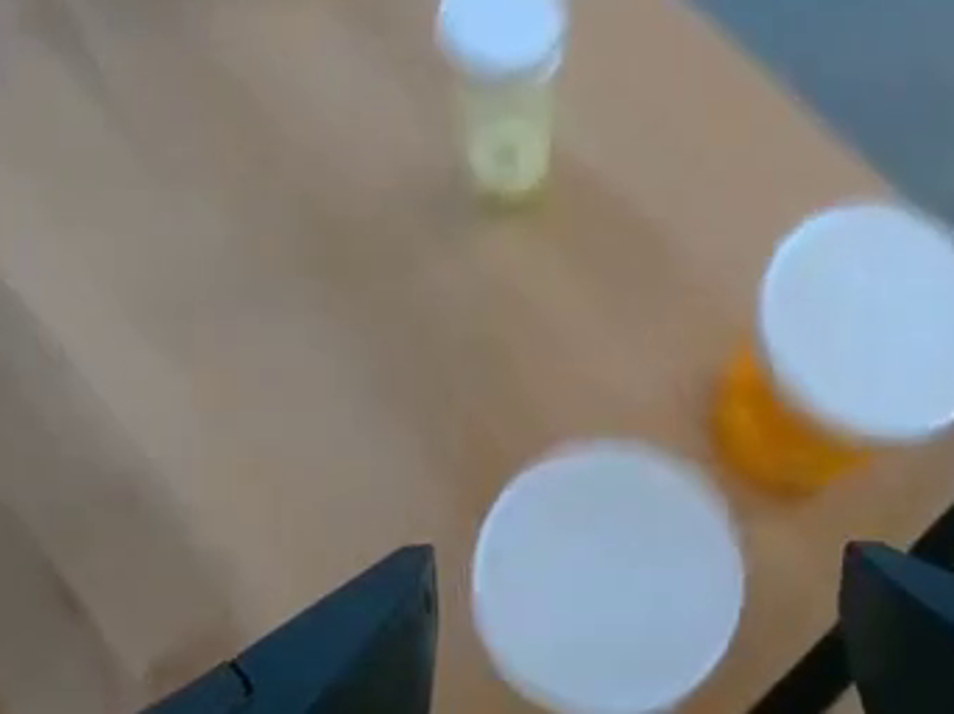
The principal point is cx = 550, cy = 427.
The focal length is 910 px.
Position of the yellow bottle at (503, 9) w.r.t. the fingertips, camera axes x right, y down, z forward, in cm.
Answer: (-2.4, -10.3, 7.4)
